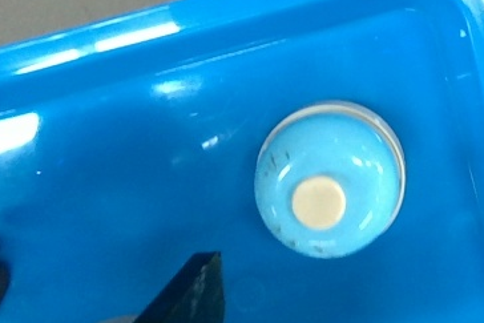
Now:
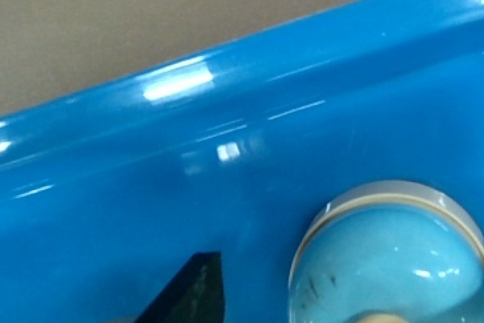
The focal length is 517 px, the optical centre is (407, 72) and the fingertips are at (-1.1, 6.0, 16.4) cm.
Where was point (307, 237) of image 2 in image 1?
[270, 136]
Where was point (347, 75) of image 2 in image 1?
[299, 19]
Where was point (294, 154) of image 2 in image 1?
[261, 79]
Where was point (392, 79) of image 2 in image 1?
[336, 26]
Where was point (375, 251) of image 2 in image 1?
[319, 141]
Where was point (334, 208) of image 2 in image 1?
[291, 116]
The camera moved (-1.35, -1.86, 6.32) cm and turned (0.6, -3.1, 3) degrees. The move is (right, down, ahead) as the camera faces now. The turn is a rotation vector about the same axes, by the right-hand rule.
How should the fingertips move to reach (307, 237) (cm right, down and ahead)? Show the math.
Same point in image 1: (270, 136)
Lens distortion: small
With the camera's turn undone = (270, 136) rotated by (-0.6, 3.1, -3) degrees = (303, 147)
Shift in y = 147 - 237 = -90 px
Pixels from centre = 147 - 72 = 75 px
Depth = (focal length * move down - pixels from centre * move ahead) / shift = (517 * (-1.86) - 75 * 6.32) / (-90) = (-961.62 - 474) / (-90) = -1435.62 / (-90) = 16.0 cm
Right of the camera = (x - centre x) * depth / focal length = (307 - 407) * 16.0 / 517 = -3.1 cm
Down from the camera = (y - centre y) * depth / focal length = (237 - 72) * 16.0 / 517 = 5.1 cm
Offset = (right, down, depth) - fingertips = (-3.1, 5.1, 16.0) - (-1.1, 6.0, 16.4) = (-2.0, -0.9, -0.4) cm
Between the fingers? maybe
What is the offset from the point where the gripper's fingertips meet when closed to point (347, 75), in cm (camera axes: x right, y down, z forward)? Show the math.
Same point in image 1: (299, 19)
Lens distortion: small
With the camera's turn undone = (299, 19) rotated by (-0.6, 3.1, -3) degrees = (326, 30)
Shift in y = 30 - 75 = -45 px
Pixels from centre = 30 - 72 = -42 px
Depth = (focal length * move down - pixels from centre * move ahead) / shift = (517 * (-1.86) - (-42) * 6.32) / (-45) = (-961.62 - (-265.44)) / (-45) = -696.18 / (-45) = 15.5 cm
Right of the camera = (x - centre x) * depth / focal length = (347 - 407) * 15.5 / 517 = -1.8 cm
Down from the camera = (y - centre y) * depth / focal length = (75 - 72) * 15.5 / 517 = 0.1 cm
Offset = (right, down, depth) - fingertips = (-1.8, 0.1, 15.5) - (-1.1, 6.0, 16.4) = (-0.7, -5.9, -0.9) cm
Between the fingers? no
